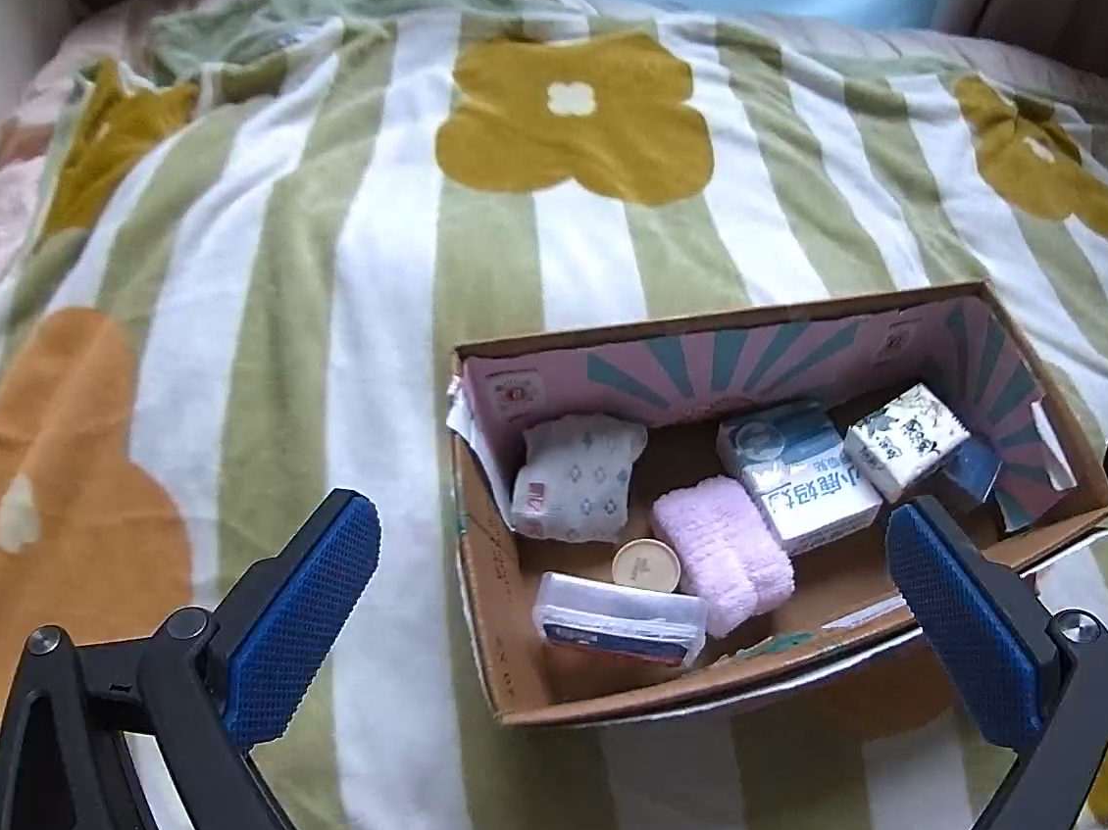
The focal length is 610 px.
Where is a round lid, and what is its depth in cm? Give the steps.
Position in the image: (647, 567)
Endpoints: (613, 558), (681, 570)
Size in the image = √((681 - 613)² + (570 - 558)²) = 69 px
True size ≈ 3.4 cm
Distance = focal length · true size / size in the image = 610 · 3.4 / 69 = 30.1 cm
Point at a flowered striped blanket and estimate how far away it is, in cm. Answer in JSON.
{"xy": [341, 276], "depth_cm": 35.3}
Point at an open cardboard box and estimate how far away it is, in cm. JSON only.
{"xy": [959, 316], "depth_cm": 34.2}
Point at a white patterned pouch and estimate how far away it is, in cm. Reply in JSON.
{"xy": [581, 477], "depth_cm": 29.6}
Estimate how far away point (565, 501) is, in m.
0.29
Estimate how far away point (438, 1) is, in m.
0.59
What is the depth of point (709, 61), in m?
0.59
